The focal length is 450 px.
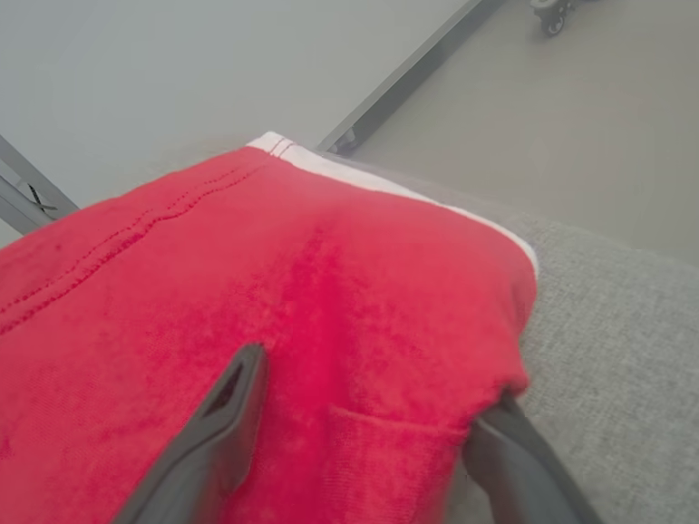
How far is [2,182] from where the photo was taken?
0.479m

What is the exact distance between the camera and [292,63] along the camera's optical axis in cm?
66.4

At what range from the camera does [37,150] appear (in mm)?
492

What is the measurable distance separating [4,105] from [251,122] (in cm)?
28.7

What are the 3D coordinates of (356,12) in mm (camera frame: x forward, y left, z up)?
(704, -10, 366)

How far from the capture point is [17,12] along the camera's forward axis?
445 millimetres

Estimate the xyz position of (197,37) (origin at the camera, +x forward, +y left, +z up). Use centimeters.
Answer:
(56.5, 18.2, 26.6)

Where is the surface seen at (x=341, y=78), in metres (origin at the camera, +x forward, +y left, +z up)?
(0.735, 0.013, 0.283)

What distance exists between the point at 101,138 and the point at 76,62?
79 millimetres

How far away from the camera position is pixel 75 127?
1.674 ft

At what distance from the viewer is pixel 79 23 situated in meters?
0.481

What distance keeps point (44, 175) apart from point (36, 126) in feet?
0.169

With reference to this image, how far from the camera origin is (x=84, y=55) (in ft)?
1.622

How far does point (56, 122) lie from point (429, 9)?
0.599m

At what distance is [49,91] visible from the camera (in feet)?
1.585

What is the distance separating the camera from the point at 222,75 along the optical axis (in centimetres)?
60.2
